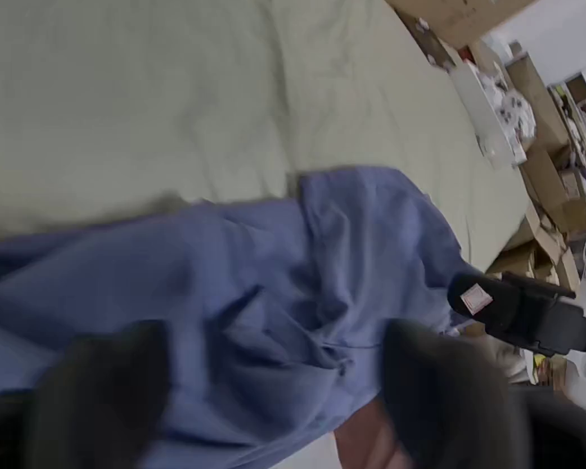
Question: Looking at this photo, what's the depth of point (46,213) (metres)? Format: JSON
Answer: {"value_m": 0.143}

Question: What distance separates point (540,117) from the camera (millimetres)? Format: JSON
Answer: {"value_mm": 1206}

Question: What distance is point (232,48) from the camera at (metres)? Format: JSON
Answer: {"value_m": 0.255}

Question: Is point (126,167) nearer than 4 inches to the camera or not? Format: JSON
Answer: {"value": false}

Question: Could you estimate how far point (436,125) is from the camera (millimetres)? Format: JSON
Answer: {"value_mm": 498}

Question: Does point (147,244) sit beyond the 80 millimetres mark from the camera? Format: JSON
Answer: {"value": true}

